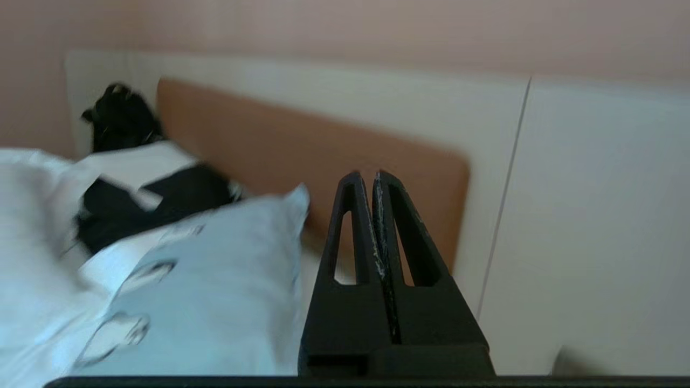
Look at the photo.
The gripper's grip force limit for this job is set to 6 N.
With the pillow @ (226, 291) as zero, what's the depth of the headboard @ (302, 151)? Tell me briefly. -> Close to 37.3 centimetres.
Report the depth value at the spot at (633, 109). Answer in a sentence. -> I'd say 40.1 centimetres.
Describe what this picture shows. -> A black two-fingered gripper is in front of a blurry bed with a brown headboard, a light blue pillow with a printed design, white bedding and some black items, against a pale wall.
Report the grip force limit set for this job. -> The grip force limit is 6 N.
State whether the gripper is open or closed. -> The gripper is closed, with its two fingers together.
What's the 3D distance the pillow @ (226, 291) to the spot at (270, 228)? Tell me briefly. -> Close to 20.3 centimetres.
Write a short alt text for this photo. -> Black gripper fingers in front of a bed with a brown headboard and pale bedding.
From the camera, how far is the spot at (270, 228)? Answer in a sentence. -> It's 67.1 centimetres away.
